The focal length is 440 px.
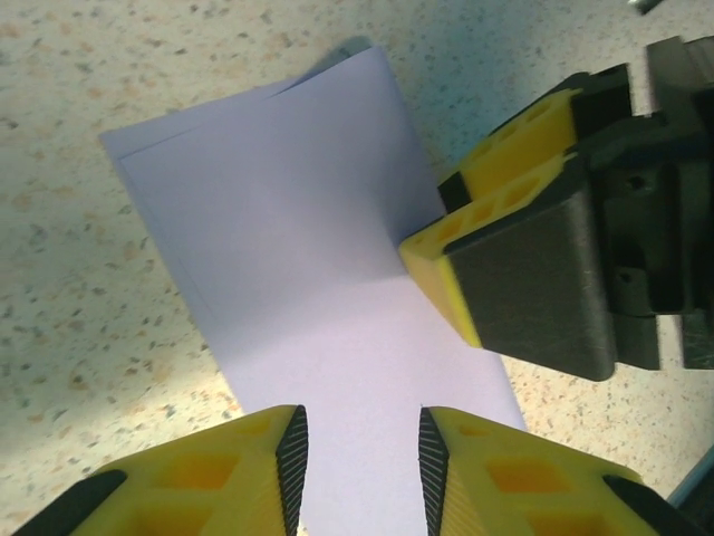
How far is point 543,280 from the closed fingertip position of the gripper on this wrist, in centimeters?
5.6

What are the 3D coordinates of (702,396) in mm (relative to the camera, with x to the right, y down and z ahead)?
(251, 94, 313)

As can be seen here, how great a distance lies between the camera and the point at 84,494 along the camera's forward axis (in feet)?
0.19

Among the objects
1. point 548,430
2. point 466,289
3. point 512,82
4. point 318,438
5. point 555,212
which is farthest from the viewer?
point 548,430

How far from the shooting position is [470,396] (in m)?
0.19

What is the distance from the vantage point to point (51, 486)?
0.11 metres

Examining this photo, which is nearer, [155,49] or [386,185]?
[155,49]

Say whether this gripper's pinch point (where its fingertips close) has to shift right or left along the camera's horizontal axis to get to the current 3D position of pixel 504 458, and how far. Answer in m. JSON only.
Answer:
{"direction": "right", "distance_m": 0.022}

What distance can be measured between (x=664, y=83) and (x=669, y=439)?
0.919 ft

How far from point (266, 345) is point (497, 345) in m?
0.07

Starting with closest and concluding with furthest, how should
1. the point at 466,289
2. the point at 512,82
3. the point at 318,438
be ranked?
the point at 466,289
the point at 318,438
the point at 512,82

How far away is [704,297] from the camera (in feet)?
0.32

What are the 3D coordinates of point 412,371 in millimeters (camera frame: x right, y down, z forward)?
(22, 41, 172)

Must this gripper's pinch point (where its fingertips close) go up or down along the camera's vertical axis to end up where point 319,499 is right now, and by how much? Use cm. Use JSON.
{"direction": "down", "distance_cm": 4.8}

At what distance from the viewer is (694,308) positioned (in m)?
0.10

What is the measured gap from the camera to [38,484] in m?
0.11

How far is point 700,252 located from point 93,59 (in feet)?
0.51

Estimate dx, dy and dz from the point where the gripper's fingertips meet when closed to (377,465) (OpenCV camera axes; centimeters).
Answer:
(0.7, 4.1, 7.2)

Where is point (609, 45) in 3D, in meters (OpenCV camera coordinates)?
(0.140, -0.123, 0.239)

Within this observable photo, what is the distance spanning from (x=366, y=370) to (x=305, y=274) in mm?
44

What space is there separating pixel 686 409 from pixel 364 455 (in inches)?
10.53

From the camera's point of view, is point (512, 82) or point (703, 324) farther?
point (512, 82)

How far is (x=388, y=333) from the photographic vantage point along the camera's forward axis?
165 mm

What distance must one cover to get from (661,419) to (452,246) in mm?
261

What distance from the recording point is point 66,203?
0.366 ft

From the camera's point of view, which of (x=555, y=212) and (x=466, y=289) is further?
(x=466, y=289)

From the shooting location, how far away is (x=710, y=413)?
321 millimetres
